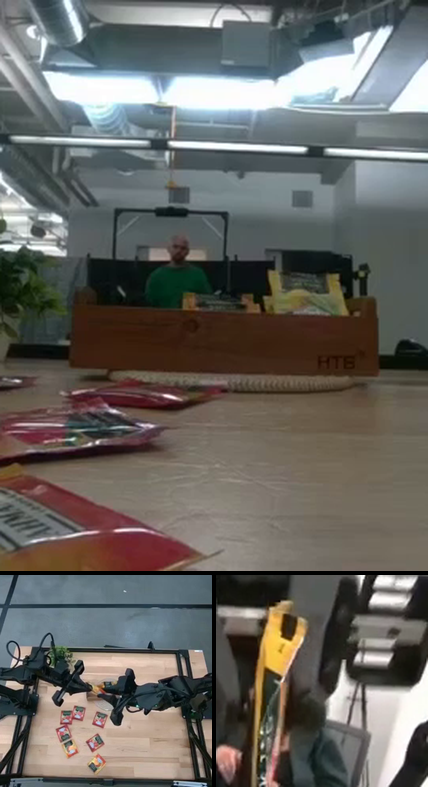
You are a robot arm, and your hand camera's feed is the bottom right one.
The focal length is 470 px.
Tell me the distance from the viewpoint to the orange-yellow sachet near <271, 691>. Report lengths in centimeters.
Depth: 11.9 cm.
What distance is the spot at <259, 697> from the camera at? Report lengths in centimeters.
Around 11.8 cm.
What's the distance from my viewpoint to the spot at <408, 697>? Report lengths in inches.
The spot at <408, 697> sits about 129.8 in away.
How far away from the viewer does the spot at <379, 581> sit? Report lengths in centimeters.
It's roughly 22.4 cm from the lens.
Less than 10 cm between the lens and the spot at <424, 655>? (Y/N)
N
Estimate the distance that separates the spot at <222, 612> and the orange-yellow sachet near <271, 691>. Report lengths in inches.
I'd say 3.9 in.
